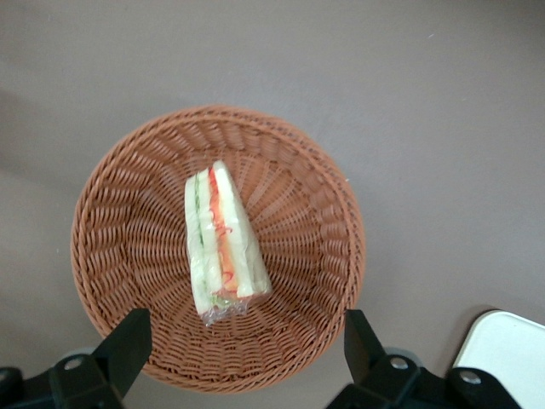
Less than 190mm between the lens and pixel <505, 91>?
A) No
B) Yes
A
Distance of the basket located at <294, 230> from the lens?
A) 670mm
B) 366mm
B
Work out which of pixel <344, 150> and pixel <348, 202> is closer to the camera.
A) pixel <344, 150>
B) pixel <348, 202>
B
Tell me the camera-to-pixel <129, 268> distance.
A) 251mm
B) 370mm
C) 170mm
B
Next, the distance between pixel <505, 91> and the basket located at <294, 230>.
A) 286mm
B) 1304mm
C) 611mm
A
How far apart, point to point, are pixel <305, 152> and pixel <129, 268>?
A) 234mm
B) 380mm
A
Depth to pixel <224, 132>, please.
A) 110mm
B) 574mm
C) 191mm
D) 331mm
D
